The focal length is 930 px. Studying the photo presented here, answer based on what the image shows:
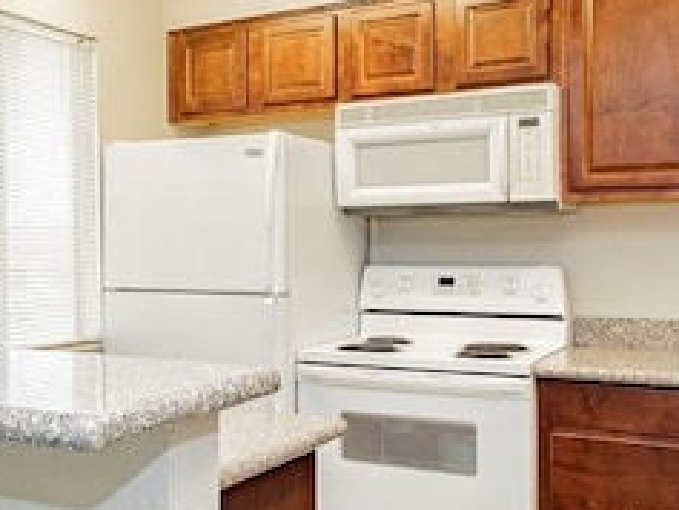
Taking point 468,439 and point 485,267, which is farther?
point 485,267

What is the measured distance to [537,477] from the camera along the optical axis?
299 cm

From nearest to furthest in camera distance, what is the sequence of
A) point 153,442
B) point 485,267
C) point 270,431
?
point 153,442 → point 270,431 → point 485,267

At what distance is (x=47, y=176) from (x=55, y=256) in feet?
1.00

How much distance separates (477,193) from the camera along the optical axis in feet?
10.8

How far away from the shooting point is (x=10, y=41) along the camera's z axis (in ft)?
10.5

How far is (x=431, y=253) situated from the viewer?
376 centimetres

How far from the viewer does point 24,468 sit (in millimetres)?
1272

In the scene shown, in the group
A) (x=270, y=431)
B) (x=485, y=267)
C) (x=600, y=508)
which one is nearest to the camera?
(x=270, y=431)

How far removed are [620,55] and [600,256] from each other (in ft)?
2.36

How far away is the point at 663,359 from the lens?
317 cm

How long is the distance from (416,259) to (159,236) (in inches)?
40.8

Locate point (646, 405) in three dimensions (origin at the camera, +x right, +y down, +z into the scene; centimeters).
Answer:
(87, 44, 289)

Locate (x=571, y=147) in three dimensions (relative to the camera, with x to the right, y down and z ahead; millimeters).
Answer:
(738, -349, 3246)

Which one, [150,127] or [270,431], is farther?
[150,127]

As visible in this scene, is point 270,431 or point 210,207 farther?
point 210,207

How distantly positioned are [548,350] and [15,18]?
218cm

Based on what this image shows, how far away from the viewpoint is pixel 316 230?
3443mm

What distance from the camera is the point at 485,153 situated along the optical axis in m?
3.29

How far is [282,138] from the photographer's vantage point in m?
3.24

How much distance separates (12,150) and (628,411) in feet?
7.21

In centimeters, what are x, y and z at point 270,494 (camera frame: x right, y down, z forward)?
(-12, 41, 157)

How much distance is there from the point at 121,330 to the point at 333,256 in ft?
2.81
